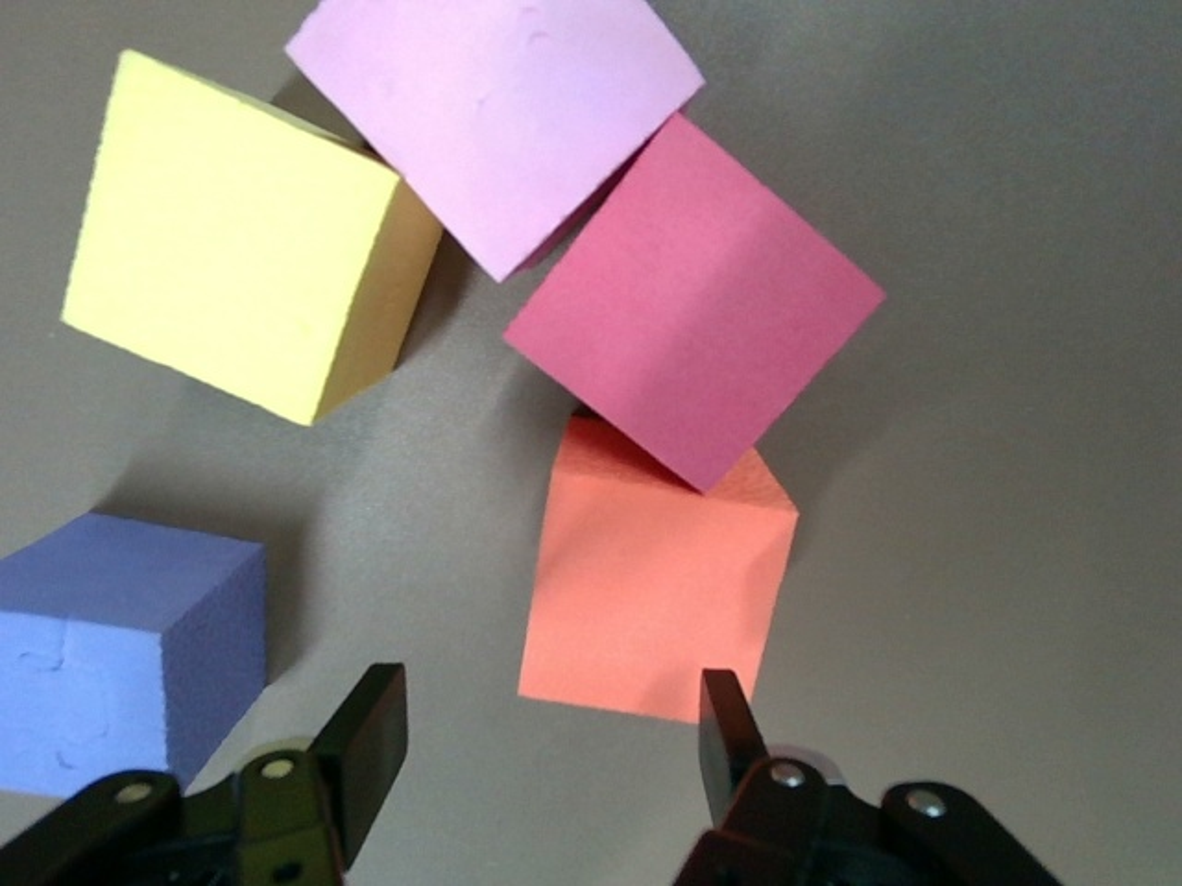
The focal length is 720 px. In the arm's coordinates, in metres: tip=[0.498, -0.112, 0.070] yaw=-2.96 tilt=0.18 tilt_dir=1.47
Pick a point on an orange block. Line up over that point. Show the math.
Orange block: pixel (651, 587)
Where the gripper would land: (559, 676)
Offset right in the image ≈ 0.024 m
Offset up in the image ≈ 0.025 m
Image right, in the arm's axes = (cos(yaw), sin(yaw)) = (cos(-2.96), sin(-2.96)) = (-0.984, -0.181)
Image up, in the arm's axes = (-sin(yaw), cos(yaw)) = (0.181, -0.984)
Move = offset right · image right + offset up · image up = 0.024 · (-0.984, -0.181) + 0.025 · (0.181, -0.984) = (-0.019, -0.029) m
Target = tip + move = (0.498, -0.112) + (-0.019, -0.029) = (0.479, -0.141) m
Length of the move = √((-0.019)² + (-0.029)²) = 0.035 m
Lined up already (within 0.02 m)? 0.035 ≥ 0.02, so no
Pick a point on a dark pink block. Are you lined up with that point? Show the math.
Dark pink block: pixel (693, 305)
Where the gripper would land: (559, 676)
Offset right in the image ≈ 0.033 m
Offset up in the image ≈ 0.093 m
Image right, in the arm's axes = (cos(yaw), sin(yaw)) = (cos(-2.96), sin(-2.96)) = (-0.984, -0.181)
Image up, in the arm's axes = (-sin(yaw), cos(yaw)) = (0.181, -0.984)
Move = offset right · image right + offset up · image up = 0.033 · (-0.984, -0.181) + 0.093 · (0.181, -0.984) = (-0.016, -0.097) m
Target = tip + move = (0.498, -0.112) + (-0.016, -0.097) = (0.482, -0.209) m
Length of the move = √((-0.016)² + (-0.097)²) = 0.098 m
Lined up (within 0.02 m)? 0.098 ≥ 0.02, so no
